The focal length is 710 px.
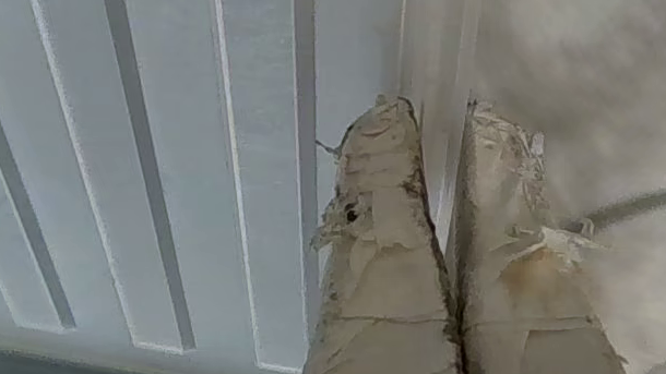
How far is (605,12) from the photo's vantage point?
0.409 metres

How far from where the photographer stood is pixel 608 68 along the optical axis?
43.9 centimetres

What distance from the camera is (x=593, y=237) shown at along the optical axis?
558 millimetres

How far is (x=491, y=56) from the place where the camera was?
1.437 feet

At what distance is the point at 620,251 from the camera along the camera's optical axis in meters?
0.570

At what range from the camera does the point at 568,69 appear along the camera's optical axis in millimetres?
441

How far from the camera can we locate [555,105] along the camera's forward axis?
0.462 m

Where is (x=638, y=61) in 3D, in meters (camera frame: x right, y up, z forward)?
(0.196, 0.080, 0.433)

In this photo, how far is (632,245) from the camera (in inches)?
22.15

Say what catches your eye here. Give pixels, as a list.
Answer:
- ribbed clear panel [2, 47]

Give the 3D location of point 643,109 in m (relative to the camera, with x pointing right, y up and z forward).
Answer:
(0.211, 0.053, 0.461)
